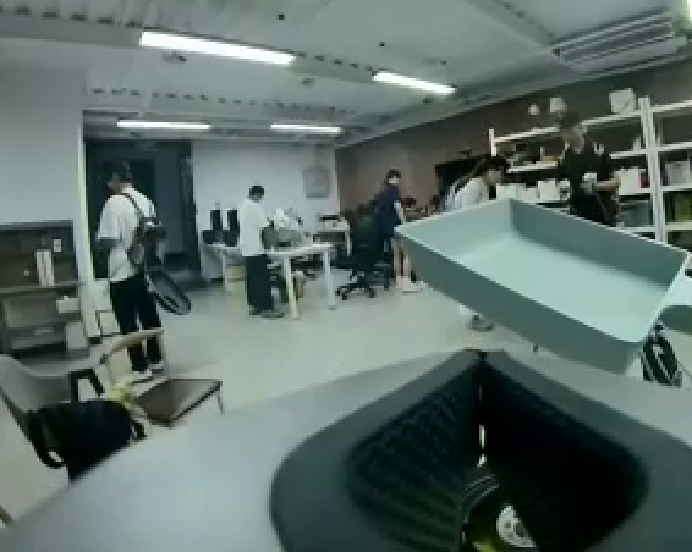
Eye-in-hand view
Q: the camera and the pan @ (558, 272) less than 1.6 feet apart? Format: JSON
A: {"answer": true}
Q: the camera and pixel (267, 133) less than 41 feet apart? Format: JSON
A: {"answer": true}
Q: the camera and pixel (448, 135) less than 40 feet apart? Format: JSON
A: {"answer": true}
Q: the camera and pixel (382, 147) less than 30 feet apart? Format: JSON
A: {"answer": true}
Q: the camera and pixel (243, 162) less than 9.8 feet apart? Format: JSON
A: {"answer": false}
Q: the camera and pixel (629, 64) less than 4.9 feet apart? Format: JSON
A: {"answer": false}
